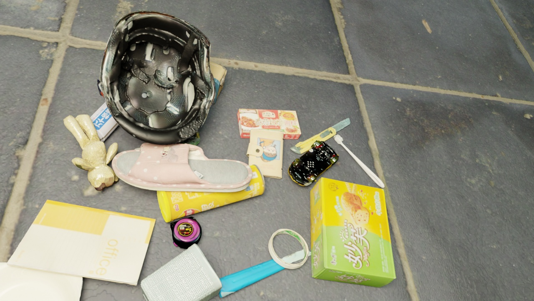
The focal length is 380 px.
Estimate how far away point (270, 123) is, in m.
0.944
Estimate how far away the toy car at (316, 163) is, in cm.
91.4
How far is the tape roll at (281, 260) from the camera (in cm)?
78.7
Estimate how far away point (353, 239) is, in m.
0.790
